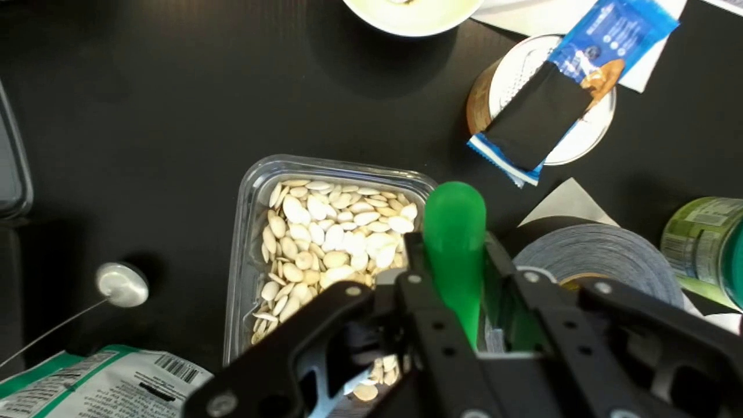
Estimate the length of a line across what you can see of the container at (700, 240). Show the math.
Actual span ≈ 7.9 cm
Edges: (701, 198), (701, 295)
Span in the image = 295 - 198 = 97 px
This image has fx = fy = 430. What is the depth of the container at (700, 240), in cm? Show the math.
Distance from the camera = focal length * actual span / span in the image = 430 * 7.9 / 97 = 35.0 cm
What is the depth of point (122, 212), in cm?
34.1
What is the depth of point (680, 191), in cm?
36.1
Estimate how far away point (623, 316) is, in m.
0.111
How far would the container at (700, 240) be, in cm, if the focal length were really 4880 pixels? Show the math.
Distance from the camera = focal length * actual span / span in the image = 4880 * 7.9 / 97 = 397.4 cm
